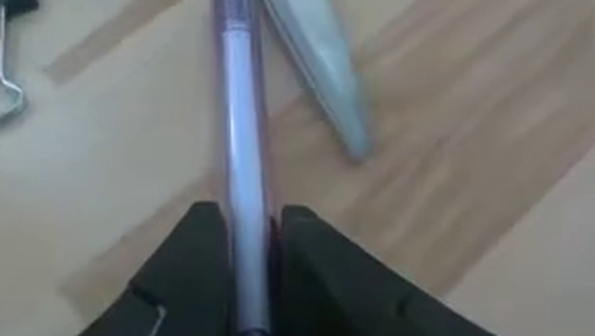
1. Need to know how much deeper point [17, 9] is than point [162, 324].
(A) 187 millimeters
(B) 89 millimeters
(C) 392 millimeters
B
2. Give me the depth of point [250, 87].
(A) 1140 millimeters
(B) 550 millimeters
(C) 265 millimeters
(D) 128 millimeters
D
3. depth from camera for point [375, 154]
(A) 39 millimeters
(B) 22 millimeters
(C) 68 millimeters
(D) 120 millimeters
D
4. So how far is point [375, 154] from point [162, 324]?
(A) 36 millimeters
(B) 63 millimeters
B
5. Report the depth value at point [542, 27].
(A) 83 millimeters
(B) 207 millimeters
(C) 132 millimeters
C
